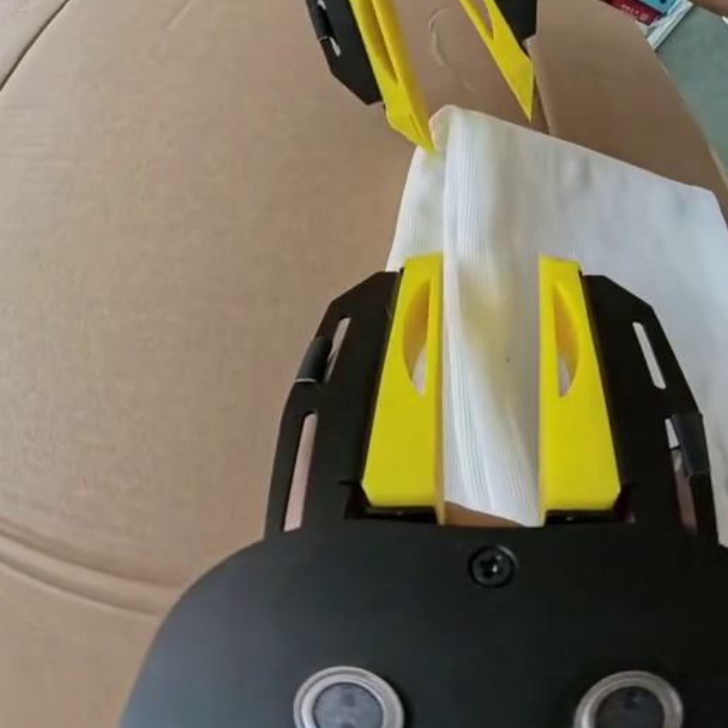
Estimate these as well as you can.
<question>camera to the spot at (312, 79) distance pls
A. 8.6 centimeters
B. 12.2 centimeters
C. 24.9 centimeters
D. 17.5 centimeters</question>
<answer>C</answer>
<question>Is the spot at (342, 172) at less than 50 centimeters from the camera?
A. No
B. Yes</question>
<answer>B</answer>
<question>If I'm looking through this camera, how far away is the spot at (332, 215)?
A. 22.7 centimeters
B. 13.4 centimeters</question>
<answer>A</answer>
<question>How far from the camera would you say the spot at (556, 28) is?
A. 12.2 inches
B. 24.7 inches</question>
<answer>A</answer>
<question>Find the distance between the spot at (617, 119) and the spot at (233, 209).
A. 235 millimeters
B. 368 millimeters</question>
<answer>B</answer>
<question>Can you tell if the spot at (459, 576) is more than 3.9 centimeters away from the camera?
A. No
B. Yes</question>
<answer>B</answer>
